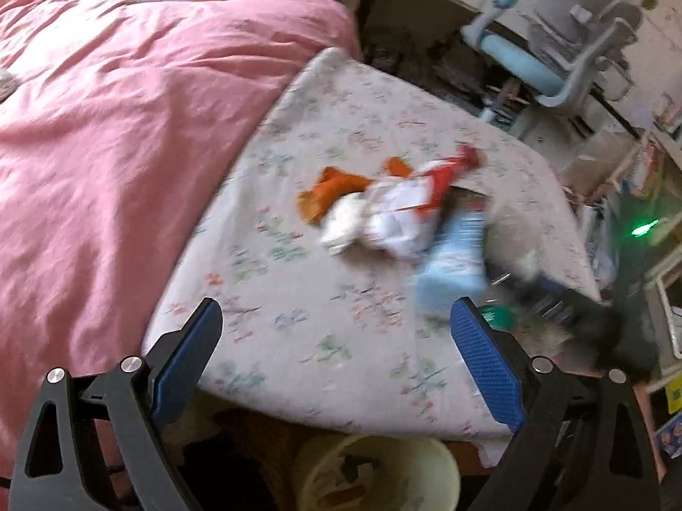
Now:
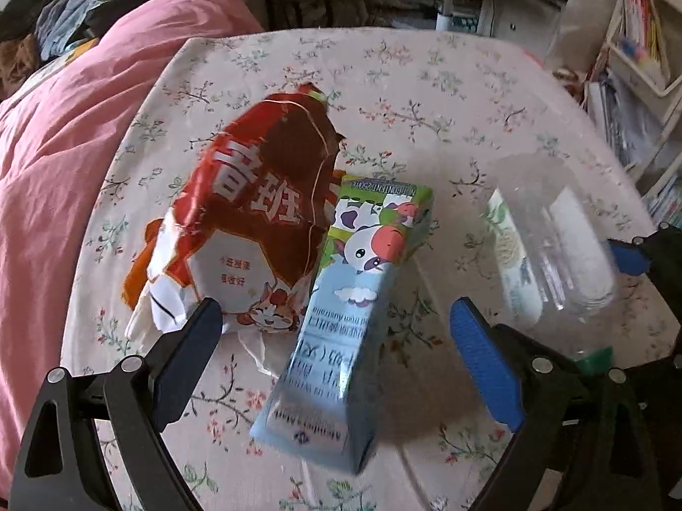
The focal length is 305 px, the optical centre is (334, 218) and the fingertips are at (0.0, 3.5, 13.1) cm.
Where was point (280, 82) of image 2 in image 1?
[401, 119]
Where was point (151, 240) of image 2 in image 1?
[327, 182]
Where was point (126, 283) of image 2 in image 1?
[300, 200]
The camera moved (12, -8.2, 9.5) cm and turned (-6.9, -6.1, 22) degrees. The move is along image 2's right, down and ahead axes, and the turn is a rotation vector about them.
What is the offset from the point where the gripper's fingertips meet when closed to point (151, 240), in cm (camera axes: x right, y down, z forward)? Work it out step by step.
Match in image 1: (327, 182)
Lens distortion: too large to triangulate
Depth: about 16.2 cm
Right of the camera: about -11.2 cm
Down from the camera: about 1.4 cm
From the fingertips = (right, down, depth) - fingertips = (-11.2, 1.4, 16.2) - (0.0, 3.5, 13.1) = (-11.2, -2.1, 3.1) cm
Between the fingers? no
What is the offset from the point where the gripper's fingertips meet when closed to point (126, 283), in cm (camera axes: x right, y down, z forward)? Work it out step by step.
Match in image 1: (300, 200)
Lens distortion: too large to triangulate
Depth: about 14.8 cm
Right of the camera: about -12.4 cm
Down from the camera: about 3.9 cm
From the fingertips = (right, down, depth) - fingertips = (-12.4, 3.9, 14.8) - (0.0, 3.5, 13.1) = (-12.4, 0.4, 1.7) cm
Between the fingers? no
